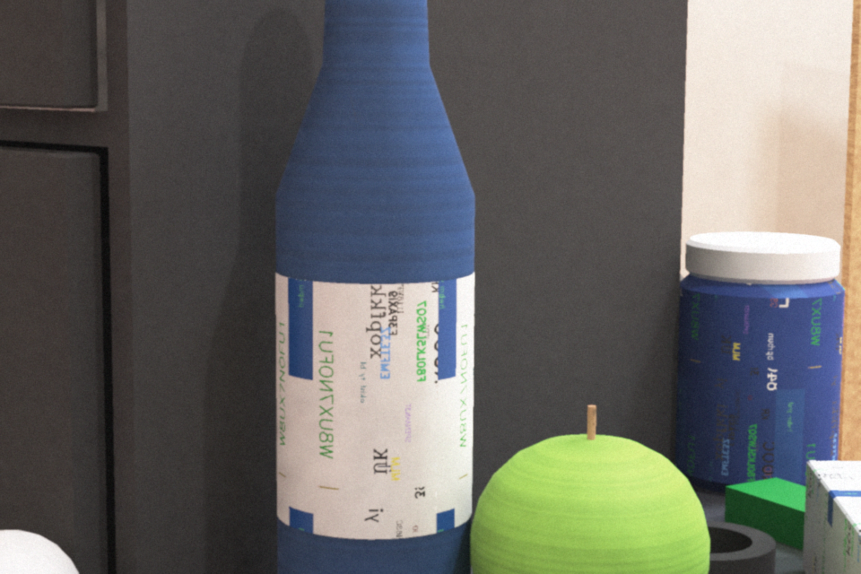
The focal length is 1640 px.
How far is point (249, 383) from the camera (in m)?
0.517
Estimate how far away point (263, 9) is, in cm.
50.6
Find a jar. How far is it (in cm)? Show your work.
Location: (758, 358)
Opposite edges: (678, 360), (842, 365)
Span in pixels = √((842 - 678)² + (365 - 360)²) = 164 px
Physical span ≈ 6.7 cm
Depth = focal length · physical span / span in pixels = 1640 · 6.7 / 164 = 67.0 cm
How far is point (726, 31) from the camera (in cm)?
352.4
